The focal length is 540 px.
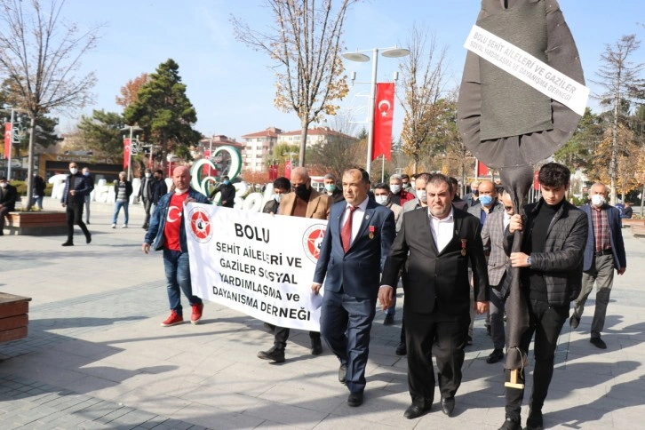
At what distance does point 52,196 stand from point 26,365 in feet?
90.9

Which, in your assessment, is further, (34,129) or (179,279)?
(34,129)

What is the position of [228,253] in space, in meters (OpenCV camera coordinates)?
(-1.04, 0.43, 5.92)

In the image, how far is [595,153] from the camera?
44125mm

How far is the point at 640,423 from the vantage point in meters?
4.01

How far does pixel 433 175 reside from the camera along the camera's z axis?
14.1ft

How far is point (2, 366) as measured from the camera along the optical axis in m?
4.77

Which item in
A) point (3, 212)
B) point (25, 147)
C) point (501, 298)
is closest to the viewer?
point (501, 298)

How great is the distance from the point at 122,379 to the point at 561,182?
3852 millimetres

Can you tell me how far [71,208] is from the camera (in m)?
12.0

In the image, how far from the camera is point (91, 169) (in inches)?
2395

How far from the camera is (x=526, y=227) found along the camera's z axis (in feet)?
12.3

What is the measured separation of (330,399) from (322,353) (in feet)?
3.97

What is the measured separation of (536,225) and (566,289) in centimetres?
49

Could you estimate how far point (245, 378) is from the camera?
474 centimetres

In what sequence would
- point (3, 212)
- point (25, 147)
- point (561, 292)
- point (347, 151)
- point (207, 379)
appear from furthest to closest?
point (25, 147), point (347, 151), point (3, 212), point (207, 379), point (561, 292)

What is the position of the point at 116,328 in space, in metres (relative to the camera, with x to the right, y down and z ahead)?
(-2.32, 1.28, 6.04)

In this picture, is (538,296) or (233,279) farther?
(233,279)

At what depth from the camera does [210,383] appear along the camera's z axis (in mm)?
4594

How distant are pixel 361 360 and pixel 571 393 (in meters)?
1.89

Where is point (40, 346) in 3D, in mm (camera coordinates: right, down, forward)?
(-2800, 1301, 5316)

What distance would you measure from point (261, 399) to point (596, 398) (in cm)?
279
